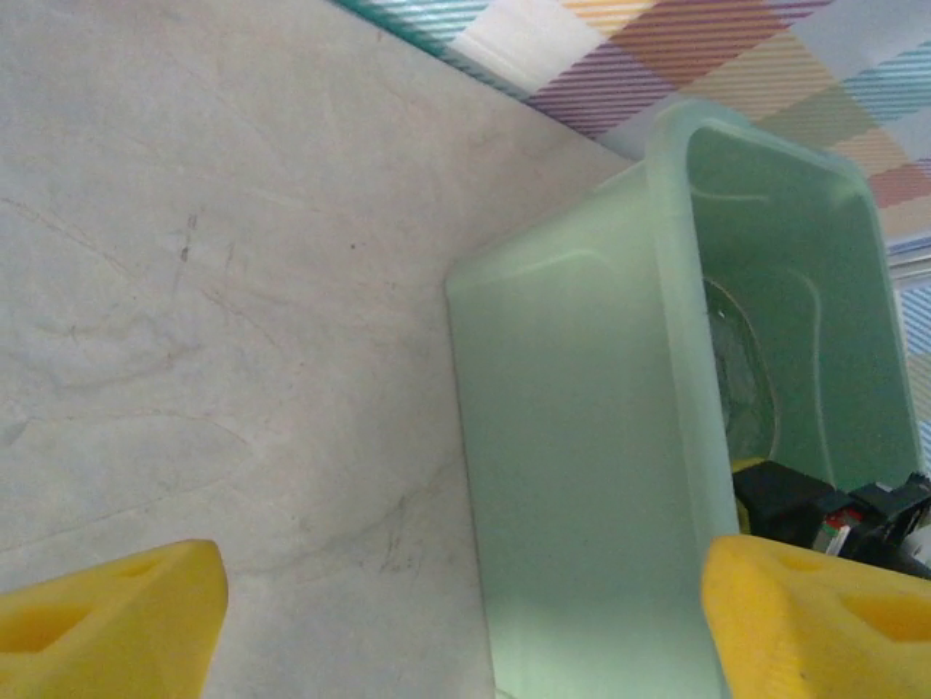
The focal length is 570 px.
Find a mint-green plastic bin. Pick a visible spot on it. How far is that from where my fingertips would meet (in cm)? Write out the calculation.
Where the fingertips would meet: pixel (462, 567), depth ~ 9.3 cm
Mint-green plastic bin: pixel (592, 423), depth ~ 27.8 cm
Ahead = object depth - fingertip depth = 27.8 - 9.3 = 18.5 cm
Right of the fingertips ~ 6.5 cm
Down from the fingertips ~ 0.0 cm
Distance = sqrt(ahead**2 + right**2 + down**2) = sqrt(18.5**2 + 6.5**2 + 0.0**2) = 19.6 cm
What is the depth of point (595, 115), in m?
0.502
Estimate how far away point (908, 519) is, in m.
0.274
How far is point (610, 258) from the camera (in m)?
0.266
